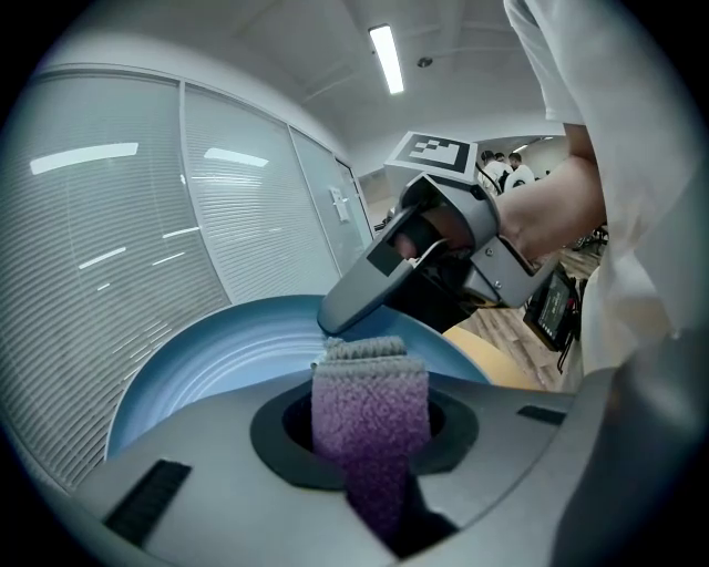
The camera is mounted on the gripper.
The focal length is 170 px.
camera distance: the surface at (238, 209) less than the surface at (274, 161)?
yep
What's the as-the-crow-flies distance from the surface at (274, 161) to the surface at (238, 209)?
Roughly 61 cm in a straight line.
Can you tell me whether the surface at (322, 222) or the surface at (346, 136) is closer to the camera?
The surface at (322, 222) is nearer.
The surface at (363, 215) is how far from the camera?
The camera is 321 cm from the surface at (363, 215).
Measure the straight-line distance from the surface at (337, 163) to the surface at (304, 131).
Just about 96 cm.
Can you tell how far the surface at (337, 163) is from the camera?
Looks like 238 cm.
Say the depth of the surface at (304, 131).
149 cm from the camera.
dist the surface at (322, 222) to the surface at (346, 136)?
Best guess: 279 cm.
